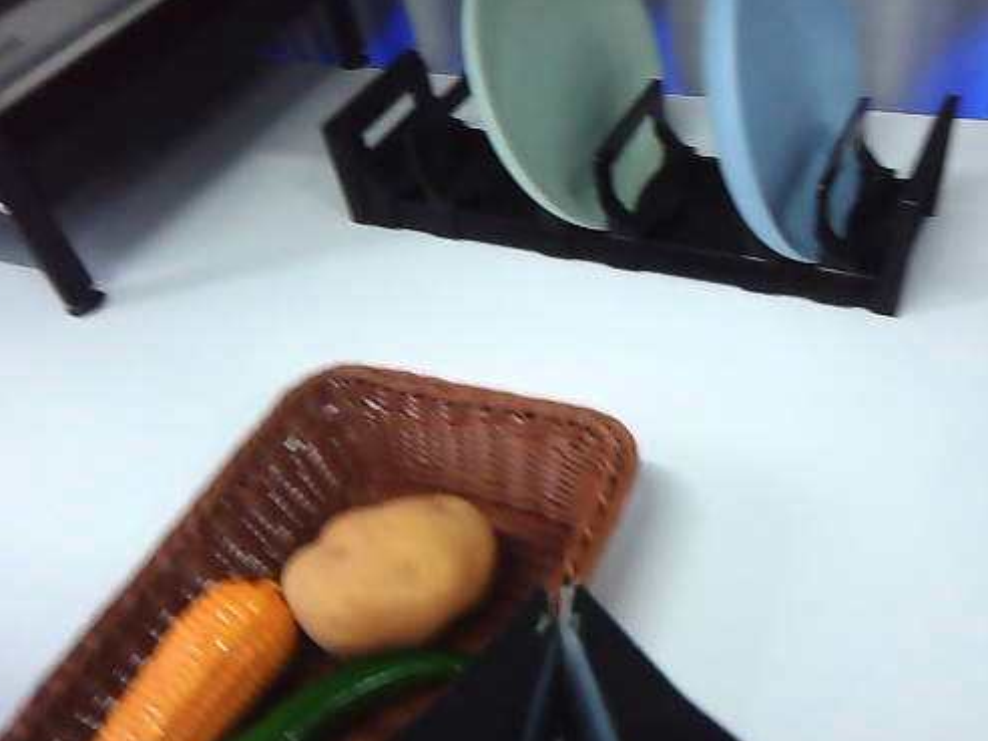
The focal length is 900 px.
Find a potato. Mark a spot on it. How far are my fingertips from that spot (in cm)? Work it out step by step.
Where the fingertips would meet: pixel (559, 611), depth ≈ 13.4 cm
Potato: pixel (388, 571), depth ≈ 37.5 cm
Ahead = object depth - fingertip depth = 37.5 - 13.4 = 24.1 cm
Right of the fingertips ≈ -7.1 cm
Down from the fingertips ≈ 3.0 cm
Straight-line distance = sqrt(ahead^2 + right^2 + down^2) = sqrt(24.1^2 + (-7.1)^2 + 3.0^2) = 25.3 cm
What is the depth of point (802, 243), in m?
0.55
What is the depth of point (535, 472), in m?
0.45
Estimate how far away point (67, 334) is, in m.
0.65
